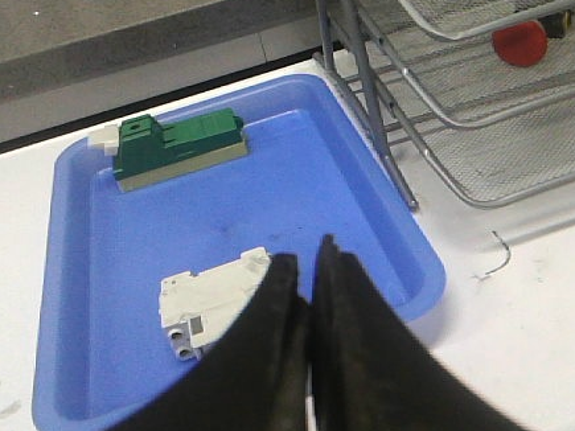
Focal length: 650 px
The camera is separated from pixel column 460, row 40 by 14.8 in.
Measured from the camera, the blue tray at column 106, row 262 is 20.6 in away.
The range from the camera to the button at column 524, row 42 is 17.5 in.
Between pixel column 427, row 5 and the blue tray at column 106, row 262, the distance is 12.2 in.
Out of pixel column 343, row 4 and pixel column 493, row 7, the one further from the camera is pixel column 343, row 4.
